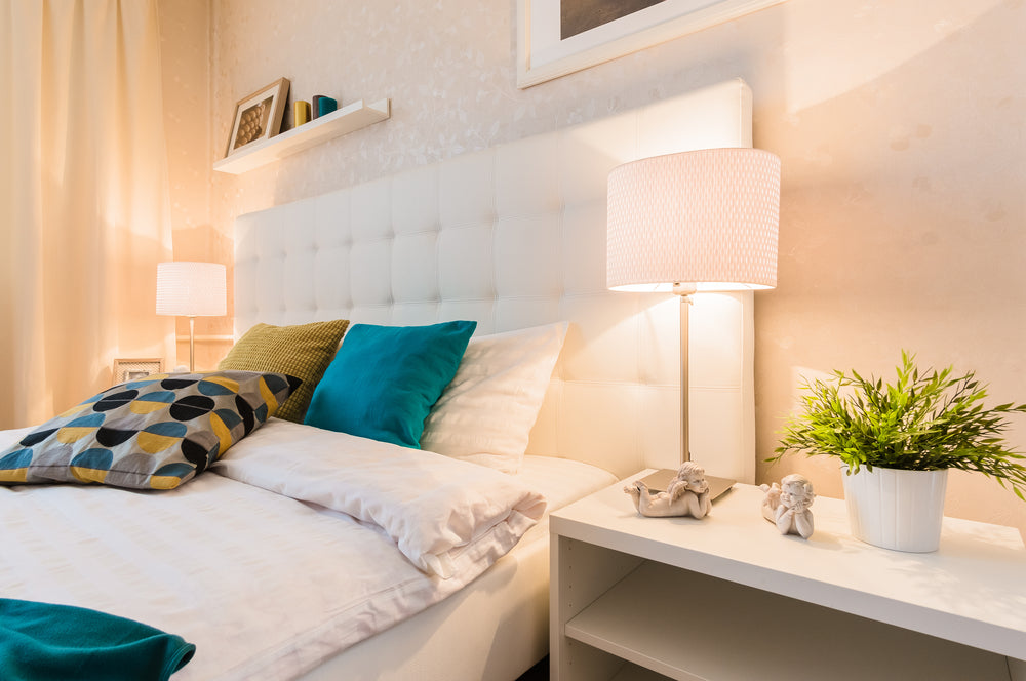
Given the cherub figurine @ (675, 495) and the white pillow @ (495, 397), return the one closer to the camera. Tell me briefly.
The cherub figurine, it seems.
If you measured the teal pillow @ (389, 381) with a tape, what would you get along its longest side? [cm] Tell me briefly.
About 41.2 centimetres, I think.
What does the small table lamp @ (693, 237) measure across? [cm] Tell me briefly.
About 26.5 centimetres.
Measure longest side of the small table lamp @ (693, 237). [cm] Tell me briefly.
Roughly 53.4 centimetres.
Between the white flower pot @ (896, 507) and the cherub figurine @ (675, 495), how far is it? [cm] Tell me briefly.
Best guess: 30.1 centimetres.
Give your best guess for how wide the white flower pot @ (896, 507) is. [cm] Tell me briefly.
Something like 13.5 centimetres.
